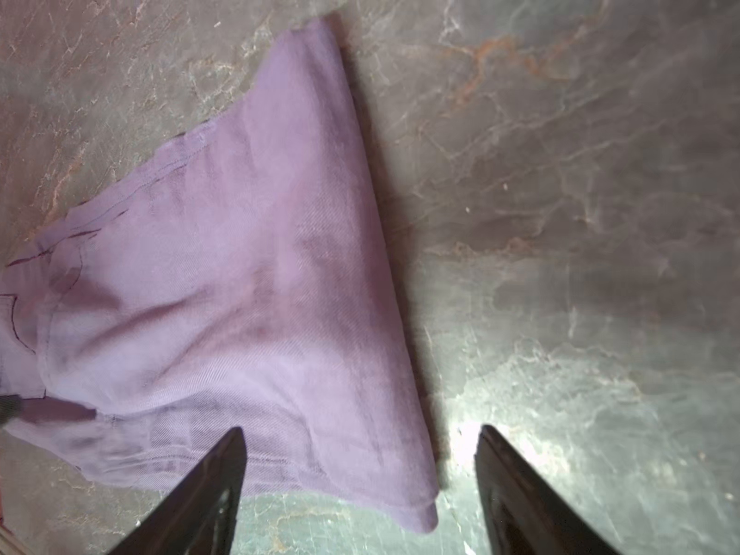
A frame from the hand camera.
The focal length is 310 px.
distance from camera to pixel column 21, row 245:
38.0 cm.
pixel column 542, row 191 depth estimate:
13.8 cm.
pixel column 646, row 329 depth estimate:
12.7 cm.
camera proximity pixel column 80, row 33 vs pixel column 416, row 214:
Pixel column 416, row 214.
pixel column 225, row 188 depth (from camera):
19.2 cm.
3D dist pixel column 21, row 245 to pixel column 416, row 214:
52.2 cm.
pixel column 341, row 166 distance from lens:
15.5 cm.
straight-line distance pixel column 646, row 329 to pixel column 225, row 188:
22.2 cm.
